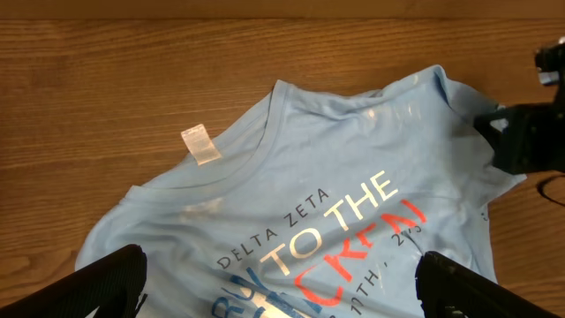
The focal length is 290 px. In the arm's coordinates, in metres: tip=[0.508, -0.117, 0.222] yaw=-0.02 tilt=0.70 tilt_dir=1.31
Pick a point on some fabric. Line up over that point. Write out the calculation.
Fabric: pixel (285, 230)
Going straight down, the gripper lands at: (241, 236)
Gap right in the picture ≈ 0.049 m
Gap up in the picture ≈ 0.005 m
Picture right, in the arm's axes = (cos(yaw), sin(yaw)) = (cos(-0.02), sin(-0.02)) = (1.000, -0.020)
Picture up, in the arm's axes = (-sin(yaw), cos(yaw)) = (0.020, 1.000)
Move = gap right × picture right + gap up × picture up = 0.049 × (1.000, -0.020) + 0.005 × (0.020, 1.000) = (0.049, 0.004) m
Target = tip + move = (0.508, -0.117) + (0.049, 0.004) = (0.557, -0.113) m
Distance to move = √(0.049² + 0.004²) = 0.049 m
Already lined up (within 0.02 m)? 0.049 ≥ 0.02, so no
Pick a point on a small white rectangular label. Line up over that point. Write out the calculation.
Small white rectangular label: pixel (195, 136)
Going straight down, the gripper lands at: (241, 236)
Gap right in the picture ≈ -0.055 m
Gap up in the picture ≈ 0.109 m
Picture right, in the arm's axes = (cos(yaw), sin(yaw)) = (cos(-0.02), sin(-0.02)) = (1.000, -0.020)
Picture up, in the arm's axes = (-sin(yaw), cos(yaw)) = (0.020, 1.000)
Move = gap right × picture right + gap up × picture up = -0.055 × (1.000, -0.020) + 0.109 × (0.020, 1.000) = (-0.053, 0.110) m
Target = tip + move = (0.508, -0.117) + (-0.053, 0.110) = (0.455, -0.007) m
Distance to move = √((-0.053)² + 0.110²) = 0.122 m
Already lined up (within 0.02 m)? 0.122 ≥ 0.02, so no
